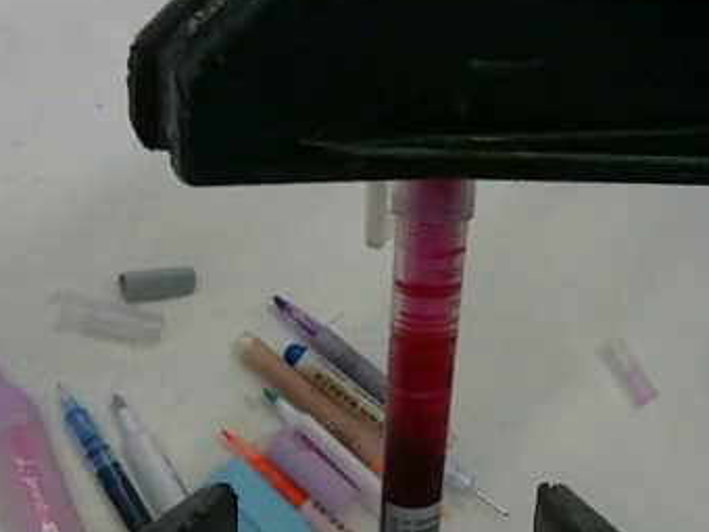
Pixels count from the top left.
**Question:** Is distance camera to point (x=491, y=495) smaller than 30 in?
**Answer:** Yes

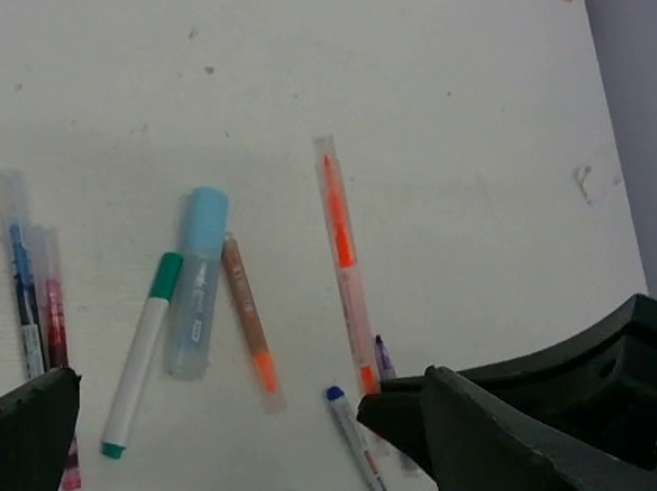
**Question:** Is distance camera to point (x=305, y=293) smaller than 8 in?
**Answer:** No

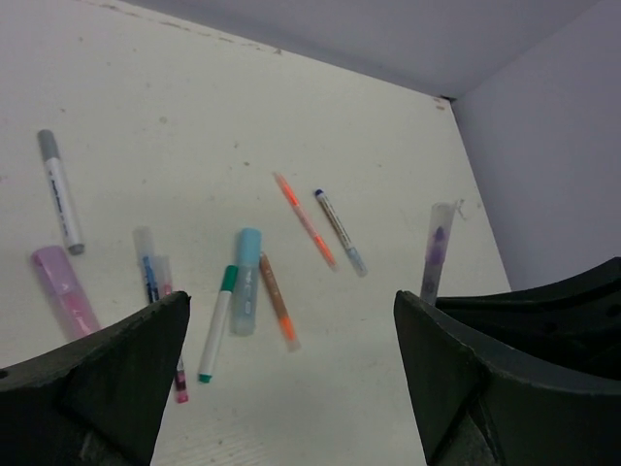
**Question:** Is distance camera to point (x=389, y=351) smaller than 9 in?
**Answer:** No

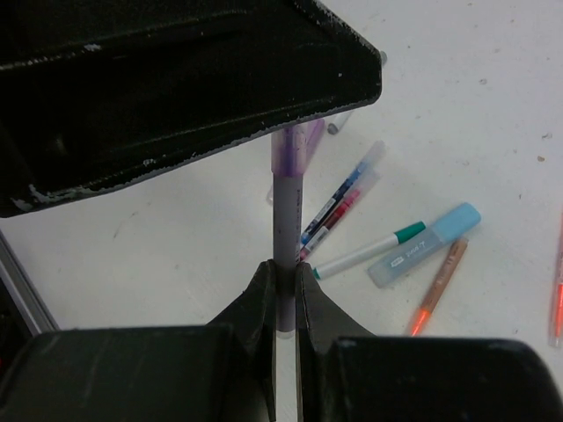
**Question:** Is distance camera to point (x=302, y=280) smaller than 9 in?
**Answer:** Yes

